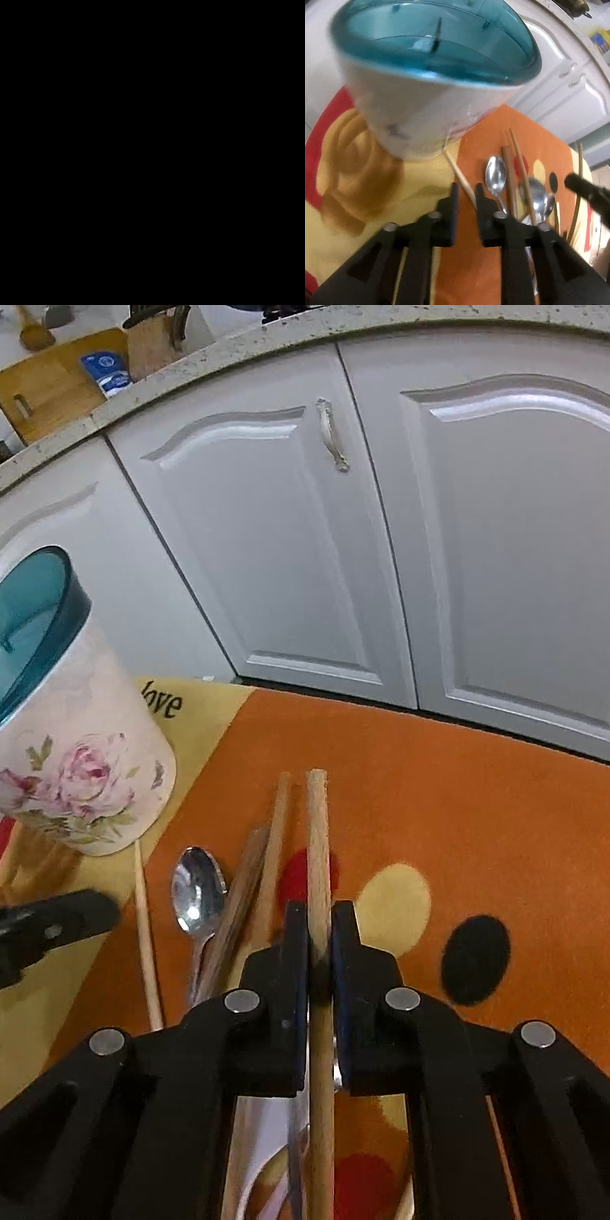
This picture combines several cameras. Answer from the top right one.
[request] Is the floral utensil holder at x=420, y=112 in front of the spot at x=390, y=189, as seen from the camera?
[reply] yes
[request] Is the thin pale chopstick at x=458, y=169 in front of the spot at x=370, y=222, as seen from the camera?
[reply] no
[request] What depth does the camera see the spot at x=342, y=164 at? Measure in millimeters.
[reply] 108 millimeters
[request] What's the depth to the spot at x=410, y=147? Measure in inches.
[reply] 4 inches
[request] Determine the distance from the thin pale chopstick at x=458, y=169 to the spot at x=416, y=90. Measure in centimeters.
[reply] 12 centimeters
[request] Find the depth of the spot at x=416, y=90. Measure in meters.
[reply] 0.04 meters
